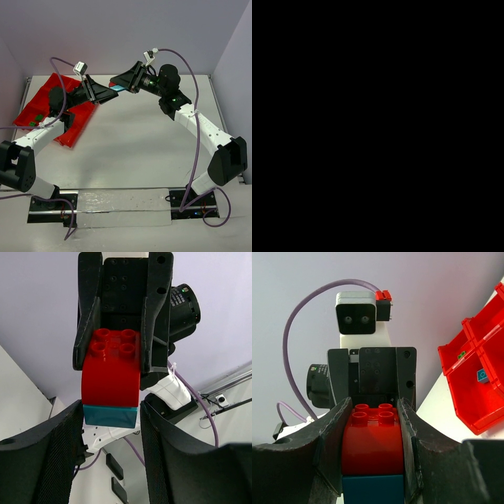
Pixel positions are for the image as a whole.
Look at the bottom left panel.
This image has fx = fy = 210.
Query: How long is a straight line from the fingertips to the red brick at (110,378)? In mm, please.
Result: approx 44 millimeters
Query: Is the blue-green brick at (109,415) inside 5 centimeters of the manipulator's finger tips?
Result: Yes.
